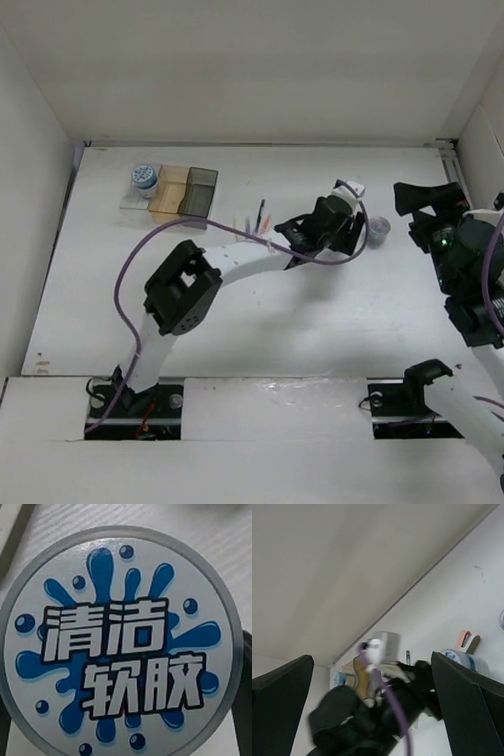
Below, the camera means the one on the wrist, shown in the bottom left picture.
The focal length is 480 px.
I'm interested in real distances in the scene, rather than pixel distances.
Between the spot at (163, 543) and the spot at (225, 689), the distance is 38 mm.
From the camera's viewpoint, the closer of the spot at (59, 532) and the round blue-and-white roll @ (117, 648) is the round blue-and-white roll @ (117, 648).
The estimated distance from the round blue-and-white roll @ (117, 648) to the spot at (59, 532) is 134 mm.
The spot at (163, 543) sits 112 mm from the camera.
